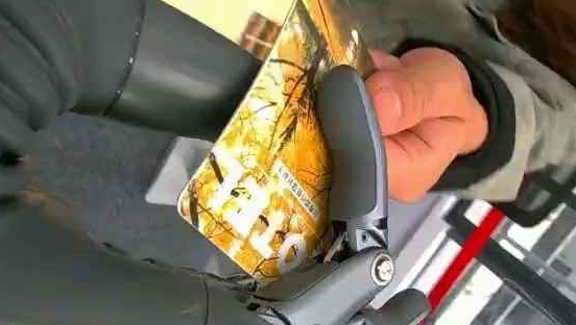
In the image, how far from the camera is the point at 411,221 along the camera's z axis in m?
3.10

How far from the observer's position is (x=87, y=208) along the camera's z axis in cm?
149.8

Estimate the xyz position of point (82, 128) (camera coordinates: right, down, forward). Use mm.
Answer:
(-558, -91, 1335)

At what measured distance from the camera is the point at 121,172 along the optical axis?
1490mm

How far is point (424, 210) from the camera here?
3.12m

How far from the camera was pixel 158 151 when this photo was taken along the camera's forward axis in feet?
4.99

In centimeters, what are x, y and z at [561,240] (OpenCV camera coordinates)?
(184.4, 52.1, 279.8)

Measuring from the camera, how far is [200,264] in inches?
78.41

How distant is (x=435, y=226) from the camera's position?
332.0cm

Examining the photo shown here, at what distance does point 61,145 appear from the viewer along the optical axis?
1328mm

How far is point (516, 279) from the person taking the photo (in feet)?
9.40
